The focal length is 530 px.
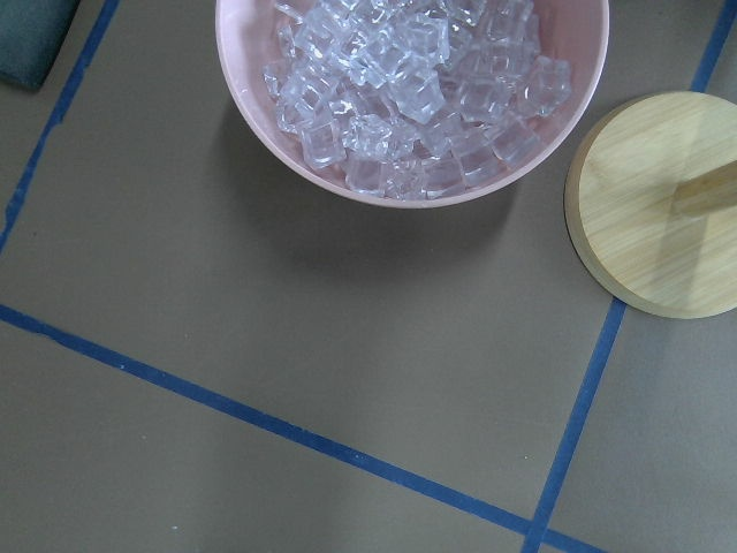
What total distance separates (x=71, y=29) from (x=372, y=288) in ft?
0.924

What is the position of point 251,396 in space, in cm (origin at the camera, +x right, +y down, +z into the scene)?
(-7.8, 8.1, 35.1)

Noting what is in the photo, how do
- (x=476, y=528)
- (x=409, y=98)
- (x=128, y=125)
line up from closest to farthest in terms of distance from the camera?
(x=409, y=98)
(x=476, y=528)
(x=128, y=125)

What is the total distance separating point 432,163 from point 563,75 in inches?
3.31

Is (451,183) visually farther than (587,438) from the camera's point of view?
No

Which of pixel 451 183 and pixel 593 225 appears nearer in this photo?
pixel 451 183

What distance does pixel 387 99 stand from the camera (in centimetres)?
30.8

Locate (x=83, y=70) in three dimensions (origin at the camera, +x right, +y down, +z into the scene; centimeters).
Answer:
(-20.1, -14.3, 37.2)

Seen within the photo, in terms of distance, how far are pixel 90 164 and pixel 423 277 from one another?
241 mm

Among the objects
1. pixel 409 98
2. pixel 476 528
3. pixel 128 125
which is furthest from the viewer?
pixel 128 125

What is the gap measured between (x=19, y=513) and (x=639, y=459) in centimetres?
40.6

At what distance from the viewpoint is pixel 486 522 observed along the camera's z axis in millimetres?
343

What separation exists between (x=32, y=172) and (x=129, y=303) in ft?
0.377

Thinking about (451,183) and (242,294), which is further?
(242,294)

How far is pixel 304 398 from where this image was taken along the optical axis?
13.82 inches

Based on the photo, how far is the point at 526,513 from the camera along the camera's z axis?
1.126ft

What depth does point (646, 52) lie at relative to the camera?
0.371 metres

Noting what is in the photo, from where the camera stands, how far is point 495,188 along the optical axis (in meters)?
0.267

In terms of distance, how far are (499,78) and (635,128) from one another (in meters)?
0.110

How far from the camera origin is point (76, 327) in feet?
1.168

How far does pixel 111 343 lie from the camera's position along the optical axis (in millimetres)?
355

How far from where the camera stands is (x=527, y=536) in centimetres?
34.2

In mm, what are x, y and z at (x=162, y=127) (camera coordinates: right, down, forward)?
(-143, -102, 368)
